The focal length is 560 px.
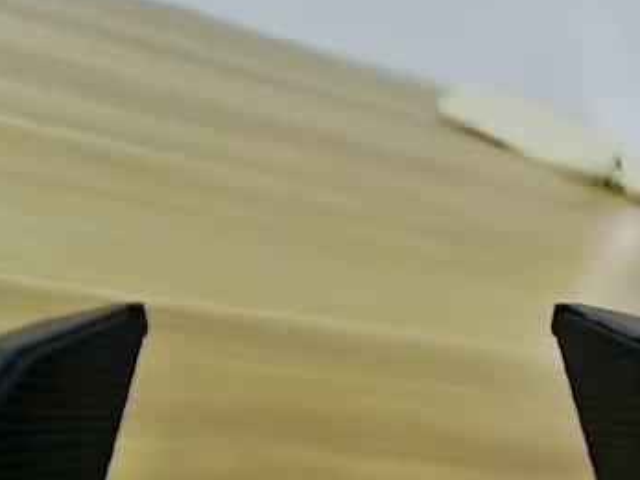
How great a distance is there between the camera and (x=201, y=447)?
128 millimetres

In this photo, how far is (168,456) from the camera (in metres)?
0.123

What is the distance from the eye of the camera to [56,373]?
68 millimetres

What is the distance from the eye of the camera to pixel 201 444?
0.423 feet

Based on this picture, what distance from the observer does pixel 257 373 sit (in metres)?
0.157

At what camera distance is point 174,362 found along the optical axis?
0.151m

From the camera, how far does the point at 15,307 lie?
0.150 m

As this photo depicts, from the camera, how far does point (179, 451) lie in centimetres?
12.5

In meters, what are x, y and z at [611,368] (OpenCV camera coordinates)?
(0.041, 0.018, 0.081)

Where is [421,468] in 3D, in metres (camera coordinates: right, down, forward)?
(0.026, 0.059, 0.143)

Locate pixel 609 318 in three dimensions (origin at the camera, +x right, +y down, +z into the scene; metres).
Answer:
(0.044, 0.012, 0.087)

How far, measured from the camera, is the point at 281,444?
0.136 metres
